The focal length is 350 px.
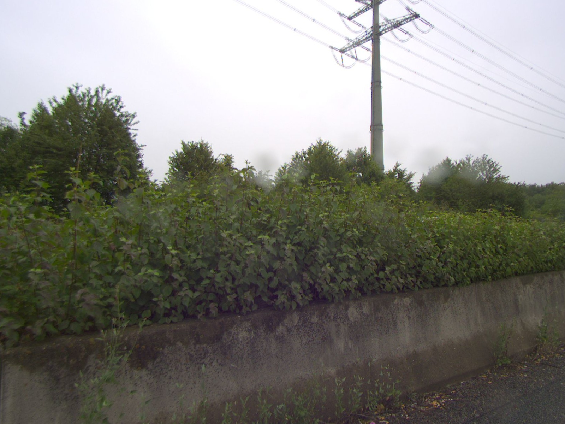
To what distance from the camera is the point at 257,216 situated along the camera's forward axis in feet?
9.50

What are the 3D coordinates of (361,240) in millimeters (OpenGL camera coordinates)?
(731, -252, -3224)

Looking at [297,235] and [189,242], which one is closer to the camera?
[189,242]

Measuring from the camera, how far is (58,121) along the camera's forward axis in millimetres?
24423

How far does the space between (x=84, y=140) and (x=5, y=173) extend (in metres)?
5.38

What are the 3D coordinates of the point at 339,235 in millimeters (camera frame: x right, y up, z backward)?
(482, -189, -2936)

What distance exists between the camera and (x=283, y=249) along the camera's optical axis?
2725 mm

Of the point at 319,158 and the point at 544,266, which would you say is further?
the point at 319,158

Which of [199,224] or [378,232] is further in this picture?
[378,232]

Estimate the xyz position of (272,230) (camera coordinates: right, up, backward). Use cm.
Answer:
(-7, -14, -262)

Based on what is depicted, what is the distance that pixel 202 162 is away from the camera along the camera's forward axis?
3179cm

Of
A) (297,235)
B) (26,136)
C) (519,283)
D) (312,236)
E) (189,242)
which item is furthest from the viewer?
(26,136)

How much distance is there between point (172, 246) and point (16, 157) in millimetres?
26658

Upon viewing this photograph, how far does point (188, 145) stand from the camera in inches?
1295

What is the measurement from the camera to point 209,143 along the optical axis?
33551mm

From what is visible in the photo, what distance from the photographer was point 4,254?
196cm

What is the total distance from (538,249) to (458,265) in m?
2.00

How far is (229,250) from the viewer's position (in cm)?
265

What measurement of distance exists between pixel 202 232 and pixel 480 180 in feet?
148

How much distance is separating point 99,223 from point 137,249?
0.32m

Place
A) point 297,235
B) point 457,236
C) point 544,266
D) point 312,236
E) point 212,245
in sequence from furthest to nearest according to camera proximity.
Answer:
point 544,266 → point 457,236 → point 312,236 → point 297,235 → point 212,245

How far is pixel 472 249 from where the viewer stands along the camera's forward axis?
368 cm

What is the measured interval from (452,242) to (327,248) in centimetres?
147
